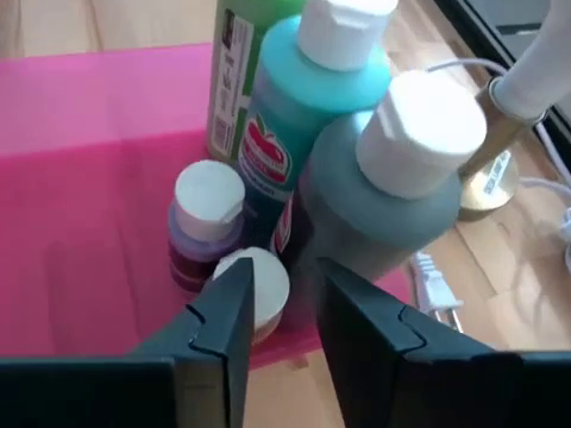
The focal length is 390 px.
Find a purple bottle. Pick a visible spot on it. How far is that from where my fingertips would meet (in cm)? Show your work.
Where the fingertips would meet: pixel (292, 277), depth ≈ 10.9 cm
Purple bottle: pixel (205, 220), depth ≈ 14.3 cm
Ahead = object depth − fingertip depth = 14.3 − 10.9 = 3.4 cm
Right of the fingertips ≈ -2.9 cm
Down from the fingertips ≈ -1.5 cm
Distance = √(ahead² + right² + down²) = √(3.4² + (-2.9)² + (-1.5)²) = 4.7 cm
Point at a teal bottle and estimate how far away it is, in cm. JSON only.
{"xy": [324, 75], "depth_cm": 12.9}
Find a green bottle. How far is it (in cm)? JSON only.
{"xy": [245, 19], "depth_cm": 16.5}
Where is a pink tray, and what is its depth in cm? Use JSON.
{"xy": [36, 149], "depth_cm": 25.5}
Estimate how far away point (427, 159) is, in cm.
9.2
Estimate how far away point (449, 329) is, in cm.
6.6
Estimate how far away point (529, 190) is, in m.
0.31
